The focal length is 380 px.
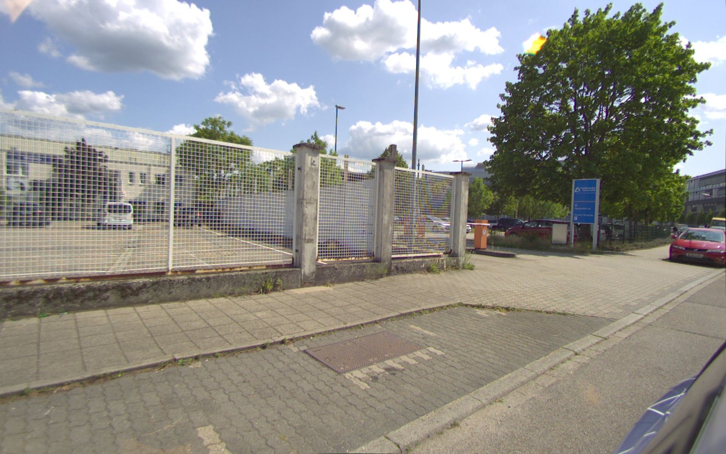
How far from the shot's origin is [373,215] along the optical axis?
773 cm

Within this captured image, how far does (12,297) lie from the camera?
4.13 m

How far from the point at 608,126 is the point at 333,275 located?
60.2ft

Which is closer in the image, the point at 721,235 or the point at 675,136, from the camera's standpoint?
the point at 721,235

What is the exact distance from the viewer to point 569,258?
13137 millimetres

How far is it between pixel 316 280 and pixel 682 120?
20337 millimetres

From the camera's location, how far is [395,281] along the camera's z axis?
24.5 ft

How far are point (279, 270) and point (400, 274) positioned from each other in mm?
2897

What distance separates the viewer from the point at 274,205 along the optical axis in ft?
20.3

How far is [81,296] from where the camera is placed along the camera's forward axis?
4496 millimetres

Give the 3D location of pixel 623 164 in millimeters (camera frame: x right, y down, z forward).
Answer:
(14347, -3013, 20298)

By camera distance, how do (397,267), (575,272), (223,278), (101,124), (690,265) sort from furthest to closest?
(690,265) > (575,272) > (397,267) > (223,278) > (101,124)

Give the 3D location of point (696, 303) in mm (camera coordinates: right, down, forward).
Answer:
(6524, 1494, 7243)

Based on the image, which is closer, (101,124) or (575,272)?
(101,124)

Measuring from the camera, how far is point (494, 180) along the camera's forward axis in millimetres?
23953

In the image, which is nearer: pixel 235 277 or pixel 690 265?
pixel 235 277

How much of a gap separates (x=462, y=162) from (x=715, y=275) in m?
32.9

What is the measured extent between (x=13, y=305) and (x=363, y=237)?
520 centimetres

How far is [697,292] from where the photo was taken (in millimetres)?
8433

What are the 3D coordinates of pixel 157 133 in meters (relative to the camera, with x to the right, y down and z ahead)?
(-2.74, -1.16, 5.12)

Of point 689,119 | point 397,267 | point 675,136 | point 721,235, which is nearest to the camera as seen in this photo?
point 397,267

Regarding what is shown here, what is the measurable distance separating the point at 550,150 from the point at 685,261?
7272 mm

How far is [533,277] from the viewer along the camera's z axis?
8.84m
